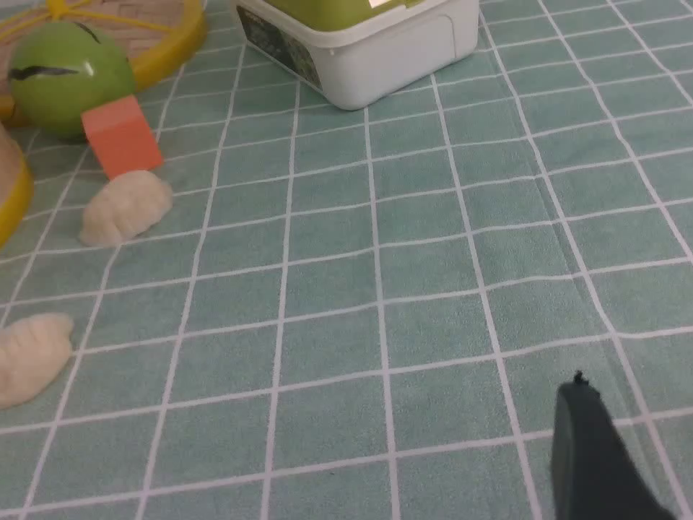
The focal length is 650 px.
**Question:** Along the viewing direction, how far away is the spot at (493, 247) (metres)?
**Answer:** The camera is 0.324 metres from the spot at (493, 247).

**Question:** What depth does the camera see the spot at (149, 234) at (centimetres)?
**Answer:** 38.9 centimetres.

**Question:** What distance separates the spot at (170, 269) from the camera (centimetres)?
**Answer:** About 36.1 centimetres.

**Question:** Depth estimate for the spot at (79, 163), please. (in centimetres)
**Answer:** The depth is 46.5 centimetres.

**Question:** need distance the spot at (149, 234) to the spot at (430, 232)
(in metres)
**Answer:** About 0.164 metres.

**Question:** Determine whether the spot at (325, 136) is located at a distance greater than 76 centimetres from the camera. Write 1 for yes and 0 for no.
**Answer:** 0

